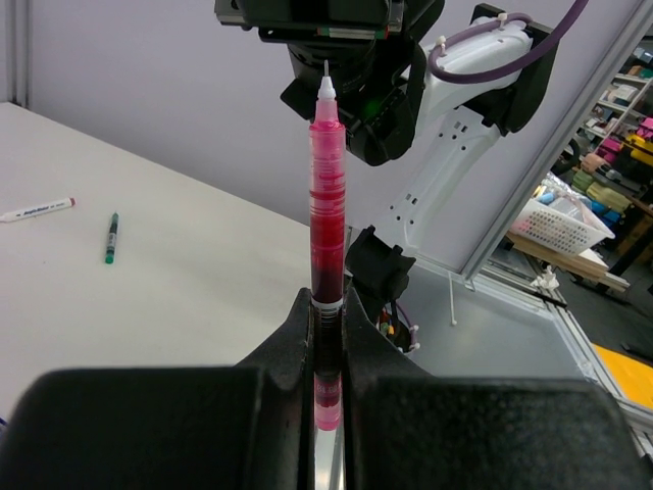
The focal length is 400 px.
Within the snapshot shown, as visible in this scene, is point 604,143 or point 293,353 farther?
point 604,143

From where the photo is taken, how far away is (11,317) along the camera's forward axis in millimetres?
407

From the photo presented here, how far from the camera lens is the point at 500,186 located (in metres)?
0.795

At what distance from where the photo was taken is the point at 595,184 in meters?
4.401

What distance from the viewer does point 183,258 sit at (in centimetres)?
58.6

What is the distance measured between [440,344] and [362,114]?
0.476m

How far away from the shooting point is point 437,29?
680mm

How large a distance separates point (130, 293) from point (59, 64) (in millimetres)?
597

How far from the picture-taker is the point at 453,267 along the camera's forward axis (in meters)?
0.896

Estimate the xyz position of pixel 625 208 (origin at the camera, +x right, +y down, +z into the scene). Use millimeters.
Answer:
(3028, -389, 4085)

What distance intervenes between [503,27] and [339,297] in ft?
1.321

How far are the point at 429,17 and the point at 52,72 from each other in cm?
84.6

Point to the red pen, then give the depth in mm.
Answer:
(324, 204), 104 mm

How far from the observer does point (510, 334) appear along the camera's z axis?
0.770 metres

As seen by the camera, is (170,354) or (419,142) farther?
(419,142)

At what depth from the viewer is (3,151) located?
63.7cm

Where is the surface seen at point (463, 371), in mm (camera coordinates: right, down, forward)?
(204, 194, 620)

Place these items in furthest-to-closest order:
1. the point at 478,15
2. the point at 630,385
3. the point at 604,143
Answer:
1. the point at 604,143
2. the point at 630,385
3. the point at 478,15

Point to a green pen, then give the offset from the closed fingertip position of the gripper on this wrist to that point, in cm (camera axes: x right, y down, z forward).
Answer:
[109, 237], offset (-31.1, -3.1, 40.9)
